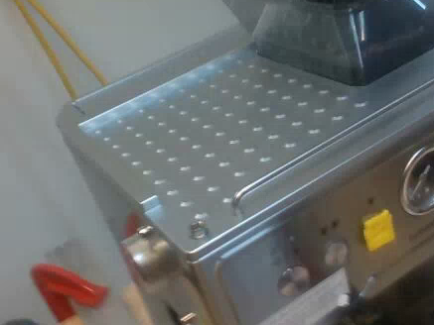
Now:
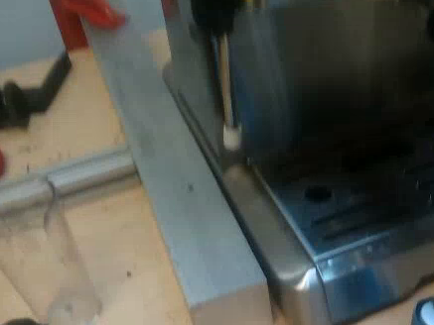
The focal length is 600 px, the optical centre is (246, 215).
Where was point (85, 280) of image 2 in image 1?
out of view
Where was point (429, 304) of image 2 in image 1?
out of view
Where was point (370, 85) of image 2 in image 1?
out of view
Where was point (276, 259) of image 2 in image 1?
out of view
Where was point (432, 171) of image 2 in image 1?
out of view
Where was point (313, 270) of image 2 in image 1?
out of view
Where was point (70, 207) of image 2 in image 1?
out of view
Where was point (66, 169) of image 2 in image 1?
out of view
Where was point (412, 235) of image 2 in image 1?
out of view
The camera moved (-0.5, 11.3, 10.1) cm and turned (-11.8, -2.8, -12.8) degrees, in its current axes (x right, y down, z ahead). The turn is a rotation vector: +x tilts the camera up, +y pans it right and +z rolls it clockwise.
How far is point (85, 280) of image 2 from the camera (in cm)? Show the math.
In image 1: out of view, so can't triangulate
Depth: about 41.5 cm
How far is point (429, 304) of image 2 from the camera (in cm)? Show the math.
In image 1: out of view, so can't triangulate
Depth: about 32.6 cm
